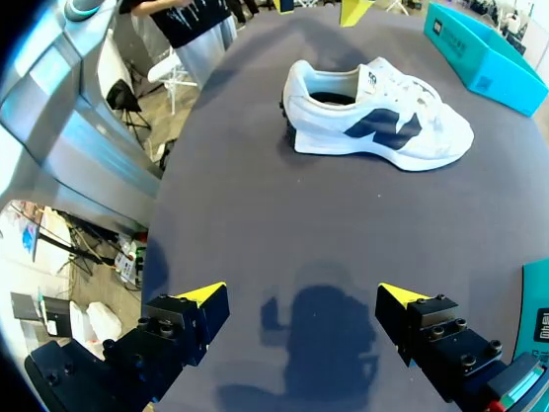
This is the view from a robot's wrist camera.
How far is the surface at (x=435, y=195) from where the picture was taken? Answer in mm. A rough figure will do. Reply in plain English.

The surface at (x=435, y=195) lies at roughly 224 mm from the camera.

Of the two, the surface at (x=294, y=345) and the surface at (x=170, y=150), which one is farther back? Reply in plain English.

Seen from the camera, of the surface at (x=294, y=345) and the surface at (x=170, y=150) the further one is the surface at (x=170, y=150).

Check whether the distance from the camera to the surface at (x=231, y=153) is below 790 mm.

yes

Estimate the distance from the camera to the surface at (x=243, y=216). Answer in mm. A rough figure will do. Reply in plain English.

Seen from the camera, the surface at (x=243, y=216) lies at a depth of 281 mm.

